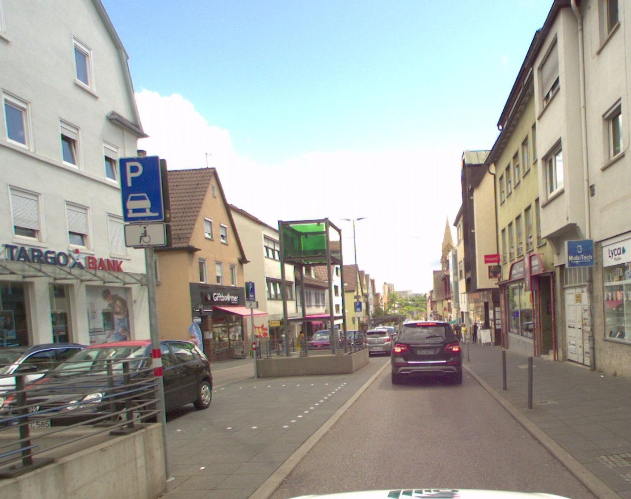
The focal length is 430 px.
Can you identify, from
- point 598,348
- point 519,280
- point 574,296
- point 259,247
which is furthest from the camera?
point 259,247

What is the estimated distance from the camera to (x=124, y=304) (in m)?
20.8

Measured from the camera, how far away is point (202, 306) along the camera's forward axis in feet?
86.0

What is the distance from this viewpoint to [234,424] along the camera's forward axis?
7.23m

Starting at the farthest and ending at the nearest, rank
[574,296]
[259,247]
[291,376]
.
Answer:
[259,247], [291,376], [574,296]

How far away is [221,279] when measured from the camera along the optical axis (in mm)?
29512

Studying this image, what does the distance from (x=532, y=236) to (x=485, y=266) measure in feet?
34.1

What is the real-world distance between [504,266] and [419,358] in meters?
13.5

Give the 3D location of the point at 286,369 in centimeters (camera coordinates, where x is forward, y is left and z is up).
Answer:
(1486, 92, -401)

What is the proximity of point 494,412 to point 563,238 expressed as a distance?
7864 mm

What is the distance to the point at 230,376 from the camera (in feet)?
57.5

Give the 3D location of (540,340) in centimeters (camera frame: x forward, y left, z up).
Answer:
(1475, -847, -325)

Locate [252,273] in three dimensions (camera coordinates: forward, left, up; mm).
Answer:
(37279, 4692, -2033)

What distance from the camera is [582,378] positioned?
8783 millimetres

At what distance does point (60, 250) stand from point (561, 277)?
17.2 meters

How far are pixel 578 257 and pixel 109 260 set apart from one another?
54.7 ft

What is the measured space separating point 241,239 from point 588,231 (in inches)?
1189

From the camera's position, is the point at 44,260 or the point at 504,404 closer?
the point at 504,404

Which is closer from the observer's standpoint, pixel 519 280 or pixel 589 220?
pixel 589 220

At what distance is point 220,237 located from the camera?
30.9 meters

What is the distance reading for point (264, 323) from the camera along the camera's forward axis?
36.6 m

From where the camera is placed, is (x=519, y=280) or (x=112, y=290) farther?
(x=112, y=290)

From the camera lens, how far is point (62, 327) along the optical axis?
58.2ft
